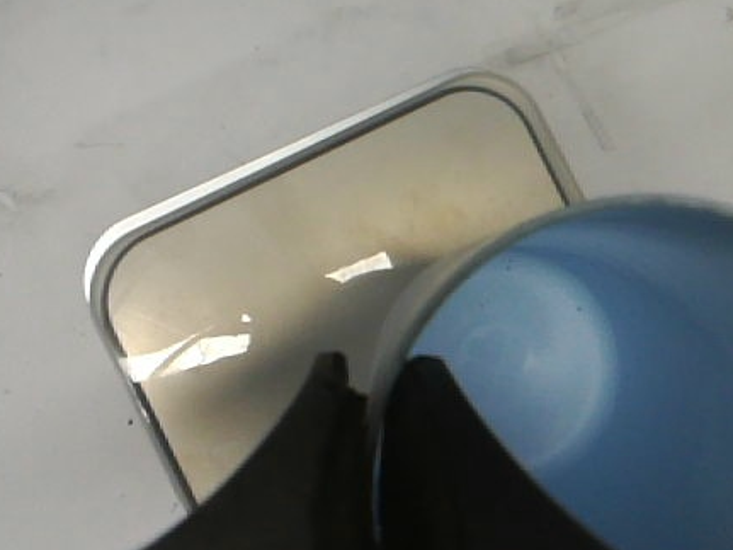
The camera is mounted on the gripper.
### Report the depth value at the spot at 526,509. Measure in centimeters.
The depth is 8.2 cm.

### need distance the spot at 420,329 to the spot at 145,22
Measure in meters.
Looks like 0.152 m.

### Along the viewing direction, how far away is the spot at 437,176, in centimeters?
23.9 cm or so.

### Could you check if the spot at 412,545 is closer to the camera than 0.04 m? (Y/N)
N

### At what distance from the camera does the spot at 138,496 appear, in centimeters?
26.6 cm.

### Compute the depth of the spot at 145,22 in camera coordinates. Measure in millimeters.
Roughly 272 mm from the viewpoint.

